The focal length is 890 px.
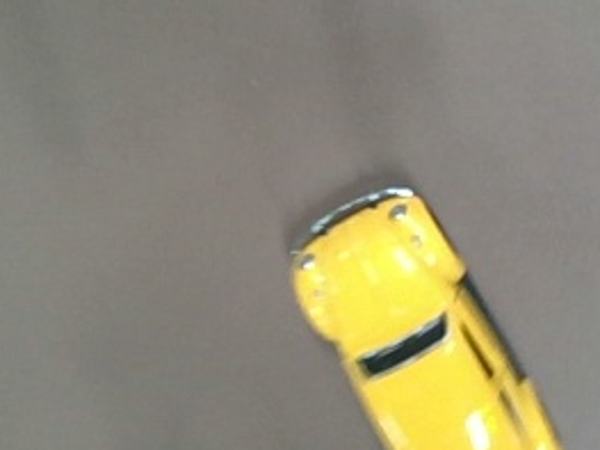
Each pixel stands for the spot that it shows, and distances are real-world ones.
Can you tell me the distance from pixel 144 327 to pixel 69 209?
45 mm

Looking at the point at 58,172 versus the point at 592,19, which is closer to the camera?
the point at 592,19

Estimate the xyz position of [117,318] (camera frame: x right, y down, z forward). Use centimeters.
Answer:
(-5.8, 3.0, 29.3)

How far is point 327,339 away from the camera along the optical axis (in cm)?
28.4

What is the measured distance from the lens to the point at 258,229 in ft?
0.922

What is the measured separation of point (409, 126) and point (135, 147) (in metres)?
0.086

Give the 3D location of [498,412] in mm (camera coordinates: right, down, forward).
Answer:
(57, 53, 250)

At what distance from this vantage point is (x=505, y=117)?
0.862ft

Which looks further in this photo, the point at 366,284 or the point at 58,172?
the point at 58,172

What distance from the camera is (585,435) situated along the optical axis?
0.905ft

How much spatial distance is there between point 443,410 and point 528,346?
0.043 metres

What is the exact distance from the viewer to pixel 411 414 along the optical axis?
0.250m

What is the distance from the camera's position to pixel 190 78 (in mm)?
276

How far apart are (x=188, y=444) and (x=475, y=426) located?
0.100m

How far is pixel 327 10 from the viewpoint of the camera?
0.266m

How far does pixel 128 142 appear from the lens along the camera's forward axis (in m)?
0.283

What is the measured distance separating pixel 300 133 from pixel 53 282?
0.094 metres

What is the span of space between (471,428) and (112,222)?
12.8 centimetres

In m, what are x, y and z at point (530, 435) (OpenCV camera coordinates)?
(0.068, 0.061, 0.256)

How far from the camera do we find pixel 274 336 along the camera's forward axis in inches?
11.28

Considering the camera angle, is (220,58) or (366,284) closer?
(366,284)
